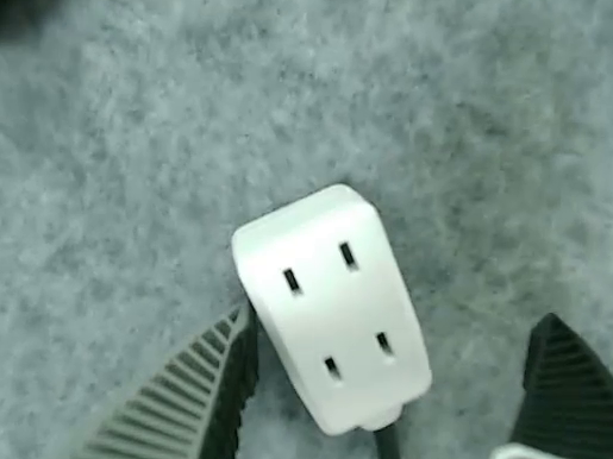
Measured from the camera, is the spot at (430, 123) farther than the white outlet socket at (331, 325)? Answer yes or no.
Yes.
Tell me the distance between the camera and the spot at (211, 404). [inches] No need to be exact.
4 inches.
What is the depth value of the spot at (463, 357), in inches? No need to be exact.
6 inches.
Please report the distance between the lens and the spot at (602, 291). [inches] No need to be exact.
6 inches.
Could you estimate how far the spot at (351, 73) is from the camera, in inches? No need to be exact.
5 inches.
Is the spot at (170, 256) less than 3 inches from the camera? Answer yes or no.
No.
